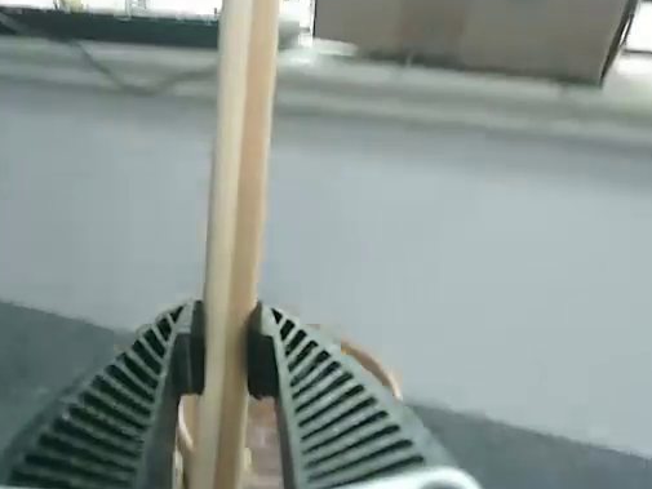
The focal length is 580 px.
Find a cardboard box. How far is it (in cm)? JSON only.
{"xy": [537, 26], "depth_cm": 33.2}
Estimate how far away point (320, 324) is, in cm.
46.7
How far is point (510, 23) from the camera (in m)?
0.338
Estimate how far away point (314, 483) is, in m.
0.080
